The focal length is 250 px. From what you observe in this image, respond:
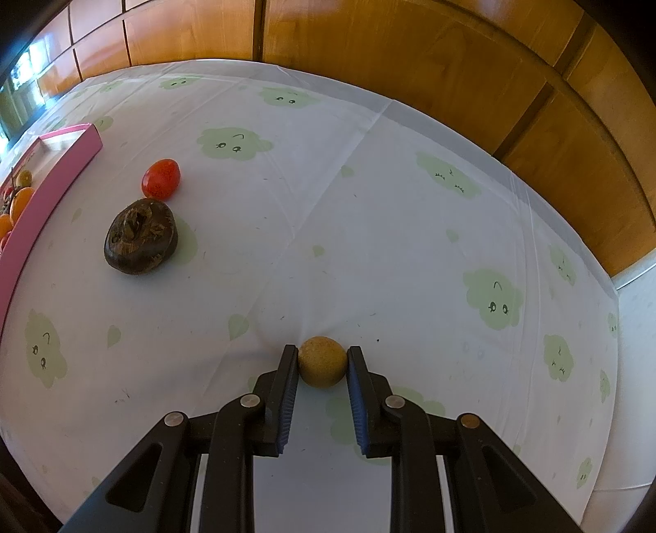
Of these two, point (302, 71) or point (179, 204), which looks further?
point (302, 71)

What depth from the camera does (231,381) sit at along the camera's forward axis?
0.361 feet

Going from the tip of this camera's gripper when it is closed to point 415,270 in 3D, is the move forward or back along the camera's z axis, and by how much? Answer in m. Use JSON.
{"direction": "forward", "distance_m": 0.022}

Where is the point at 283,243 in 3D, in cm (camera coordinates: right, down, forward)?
(-2.3, -2.4, 14.3)

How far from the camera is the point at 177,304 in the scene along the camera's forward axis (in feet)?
0.390

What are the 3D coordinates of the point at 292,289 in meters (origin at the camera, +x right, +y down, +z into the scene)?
(-0.016, 0.002, 0.133)

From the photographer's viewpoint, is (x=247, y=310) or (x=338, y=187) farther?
(x=338, y=187)

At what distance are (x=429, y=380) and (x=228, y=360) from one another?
0.354 ft

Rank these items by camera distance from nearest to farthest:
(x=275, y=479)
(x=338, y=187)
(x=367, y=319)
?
(x=275, y=479) < (x=367, y=319) < (x=338, y=187)

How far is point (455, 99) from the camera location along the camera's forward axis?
218 mm

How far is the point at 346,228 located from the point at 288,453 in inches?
5.16

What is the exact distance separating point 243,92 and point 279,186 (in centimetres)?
15.9

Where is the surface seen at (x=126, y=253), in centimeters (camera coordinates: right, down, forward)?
(-10.4, -1.8, 10.3)

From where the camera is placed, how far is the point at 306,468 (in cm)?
9.9

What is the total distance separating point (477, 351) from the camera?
5.40 inches

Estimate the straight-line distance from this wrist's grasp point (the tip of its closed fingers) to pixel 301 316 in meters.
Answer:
0.024

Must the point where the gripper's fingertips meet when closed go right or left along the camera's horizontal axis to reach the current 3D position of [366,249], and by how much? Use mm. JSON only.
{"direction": "right", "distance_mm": 25}

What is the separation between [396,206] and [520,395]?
6.70 inches

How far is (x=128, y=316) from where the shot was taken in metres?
0.110

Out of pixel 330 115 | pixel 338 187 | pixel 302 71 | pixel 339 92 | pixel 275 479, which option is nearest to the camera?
pixel 275 479

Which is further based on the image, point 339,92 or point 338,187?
point 339,92

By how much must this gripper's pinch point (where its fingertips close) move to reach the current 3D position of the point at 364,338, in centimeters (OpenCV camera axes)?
(2.1, -0.9, 0.0)

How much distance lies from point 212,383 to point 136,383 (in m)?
0.045

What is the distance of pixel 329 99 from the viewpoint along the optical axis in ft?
0.706

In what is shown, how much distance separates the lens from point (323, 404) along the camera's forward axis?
113mm

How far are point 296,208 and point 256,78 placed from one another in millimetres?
220

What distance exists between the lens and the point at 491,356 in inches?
5.42
